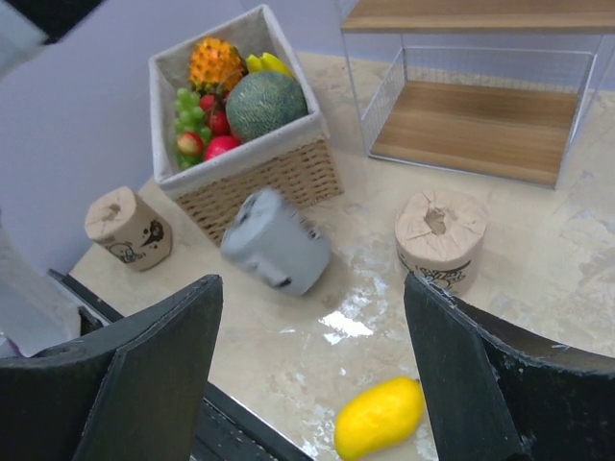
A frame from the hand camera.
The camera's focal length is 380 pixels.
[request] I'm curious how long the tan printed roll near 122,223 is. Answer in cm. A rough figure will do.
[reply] close to 15 centimetres
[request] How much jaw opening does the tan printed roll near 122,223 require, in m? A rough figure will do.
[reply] Probably around 0.10 metres.
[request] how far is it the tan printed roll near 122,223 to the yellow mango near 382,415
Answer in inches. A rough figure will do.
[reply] That's roughly 19 inches.
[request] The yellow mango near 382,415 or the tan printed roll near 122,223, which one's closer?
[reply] The yellow mango, I think.
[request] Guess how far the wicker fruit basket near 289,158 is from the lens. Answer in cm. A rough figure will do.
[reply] 56 centimetres.
